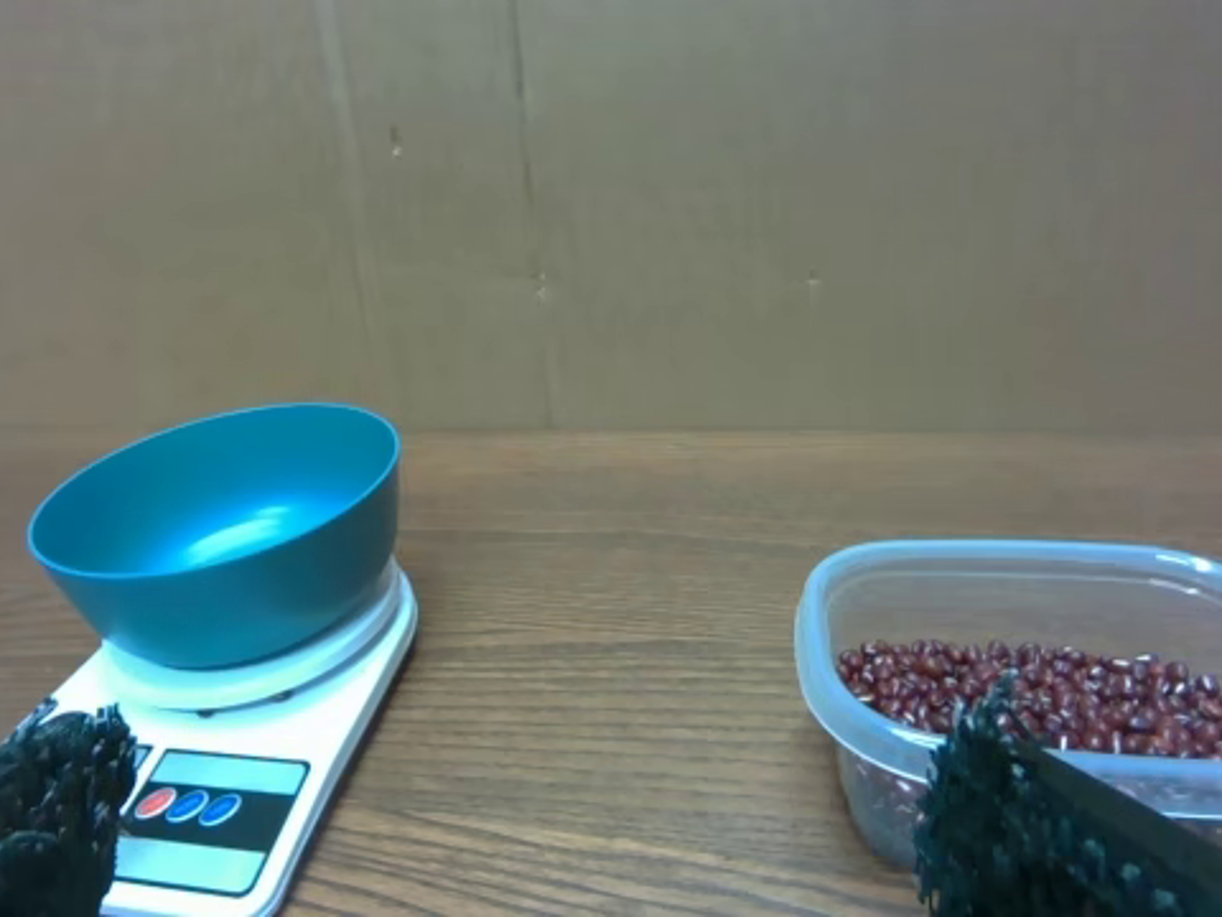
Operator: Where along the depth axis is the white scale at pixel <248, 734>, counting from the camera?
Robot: 33.9 cm.
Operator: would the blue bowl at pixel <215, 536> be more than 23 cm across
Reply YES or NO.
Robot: NO.
